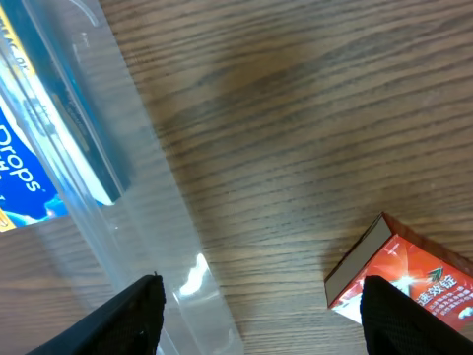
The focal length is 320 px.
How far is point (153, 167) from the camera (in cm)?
20.8
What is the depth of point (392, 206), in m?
0.210
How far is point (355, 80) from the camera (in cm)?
18.0
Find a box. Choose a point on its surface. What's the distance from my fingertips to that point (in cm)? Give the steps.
Where the fingertips would meet: pixel (256, 293), depth ≈ 9.5 cm
Box: pixel (436, 276), depth ≈ 19.4 cm
Forward = object depth − fingertip depth = 19.4 − 9.5 = 9.9 cm
Right of the fingertips ≈ 11.0 cm
Down from the fingertips ≈ 2.7 cm
Total distance = √(forward² + right² + down²) = √(9.9² + 11.0² + 2.7²) = 15.0 cm
